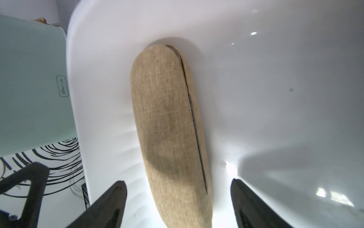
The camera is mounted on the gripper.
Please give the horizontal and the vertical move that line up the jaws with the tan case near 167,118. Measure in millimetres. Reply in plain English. I'd say 9 millimetres to the left and 42 millimetres up.
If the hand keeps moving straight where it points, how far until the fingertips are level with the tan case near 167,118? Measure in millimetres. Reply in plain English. I'd say 23 millimetres.
